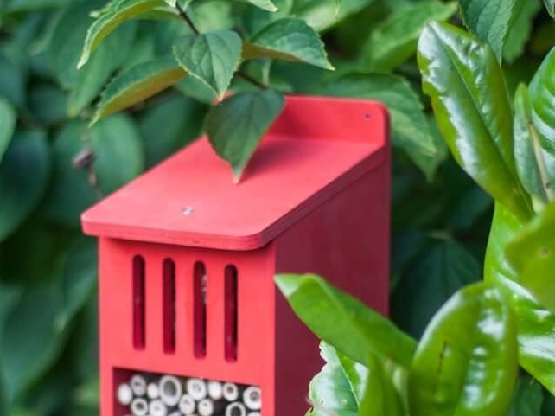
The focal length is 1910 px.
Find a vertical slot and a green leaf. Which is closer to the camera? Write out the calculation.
Vertical slot: at (231, 313), depth ≈ 104.1 cm
Green leaf: at (462, 386), depth ≈ 83.7 cm
Depths: 83.7 < 104.1
Answer: green leaf
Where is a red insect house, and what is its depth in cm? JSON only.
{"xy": [231, 301], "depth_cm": 103.9}
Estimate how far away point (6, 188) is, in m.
1.292
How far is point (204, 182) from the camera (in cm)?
107.0
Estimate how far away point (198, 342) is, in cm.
104.9
